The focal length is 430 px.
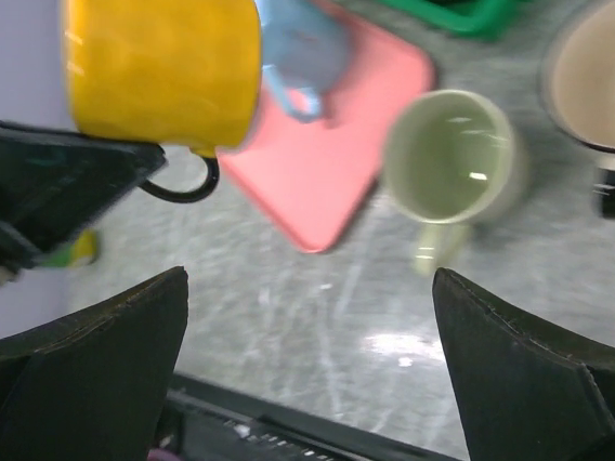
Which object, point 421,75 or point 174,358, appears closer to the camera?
point 174,358

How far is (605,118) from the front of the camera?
28.6cm

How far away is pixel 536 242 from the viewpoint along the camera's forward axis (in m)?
0.313

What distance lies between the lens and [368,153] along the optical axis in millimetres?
403

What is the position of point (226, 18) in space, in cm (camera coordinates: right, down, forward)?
(-3.8, -10.0, 20.1)

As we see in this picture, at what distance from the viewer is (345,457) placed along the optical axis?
41.7 centimetres

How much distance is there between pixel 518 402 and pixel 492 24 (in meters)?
0.283

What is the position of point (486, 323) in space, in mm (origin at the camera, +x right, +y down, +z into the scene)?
(42, 22, 97)

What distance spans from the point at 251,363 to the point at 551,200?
35.8cm

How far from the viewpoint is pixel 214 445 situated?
0.531m

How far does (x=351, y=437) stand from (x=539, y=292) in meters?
0.229

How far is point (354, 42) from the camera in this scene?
414 millimetres

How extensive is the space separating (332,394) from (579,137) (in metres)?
0.320

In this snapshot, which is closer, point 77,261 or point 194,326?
point 194,326

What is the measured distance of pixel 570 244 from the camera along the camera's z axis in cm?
29.9

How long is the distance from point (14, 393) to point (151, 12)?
0.573 ft

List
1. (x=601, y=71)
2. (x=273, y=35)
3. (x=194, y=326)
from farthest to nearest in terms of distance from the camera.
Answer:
1. (x=194, y=326)
2. (x=273, y=35)
3. (x=601, y=71)

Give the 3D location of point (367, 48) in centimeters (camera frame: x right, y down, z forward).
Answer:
(5.8, -17.6, 40.5)

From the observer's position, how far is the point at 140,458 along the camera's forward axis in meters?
0.113

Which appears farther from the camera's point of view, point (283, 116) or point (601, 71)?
point (283, 116)

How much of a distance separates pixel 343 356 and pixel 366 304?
0.059 meters

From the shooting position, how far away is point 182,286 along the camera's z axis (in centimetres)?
14.4

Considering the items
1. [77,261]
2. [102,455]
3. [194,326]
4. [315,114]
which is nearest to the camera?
[102,455]
